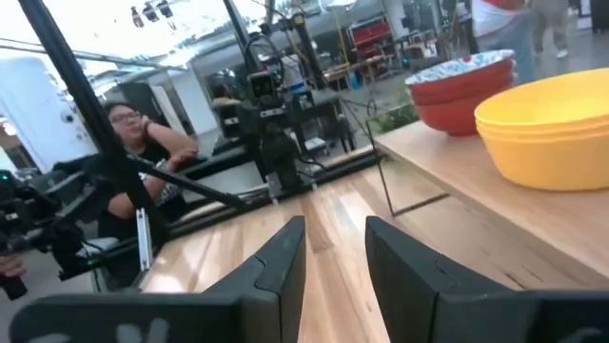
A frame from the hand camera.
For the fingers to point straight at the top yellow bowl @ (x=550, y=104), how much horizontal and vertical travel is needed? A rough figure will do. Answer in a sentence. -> Before approaching the top yellow bowl @ (x=550, y=104), the arm must first move 208 millimeters to the right and 17 millimeters up.
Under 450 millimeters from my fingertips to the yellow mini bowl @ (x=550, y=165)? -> Yes
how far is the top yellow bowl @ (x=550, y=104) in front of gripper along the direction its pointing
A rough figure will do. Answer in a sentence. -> The forward distance from the fingertips along the approach axis to the top yellow bowl @ (x=550, y=104) is 182 millimeters.
